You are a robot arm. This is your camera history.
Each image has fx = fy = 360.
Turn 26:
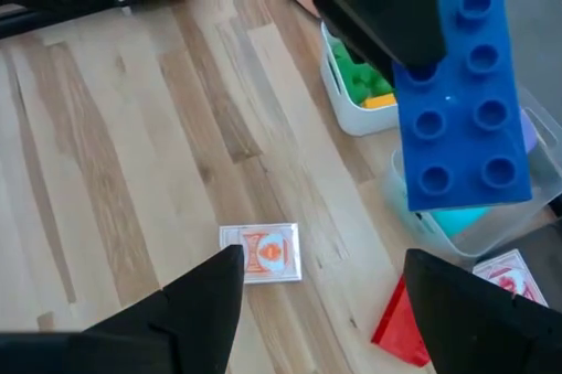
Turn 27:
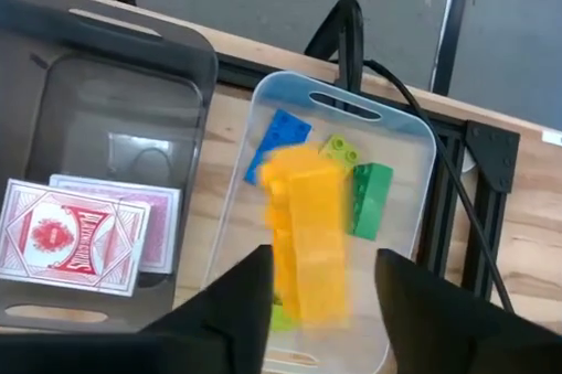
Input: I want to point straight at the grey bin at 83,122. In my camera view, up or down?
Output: up
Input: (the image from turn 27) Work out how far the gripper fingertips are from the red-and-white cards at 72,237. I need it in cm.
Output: 21 cm
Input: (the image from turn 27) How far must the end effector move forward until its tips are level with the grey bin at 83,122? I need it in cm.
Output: 19 cm
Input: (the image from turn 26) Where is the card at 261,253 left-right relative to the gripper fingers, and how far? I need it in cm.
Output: 5 cm left
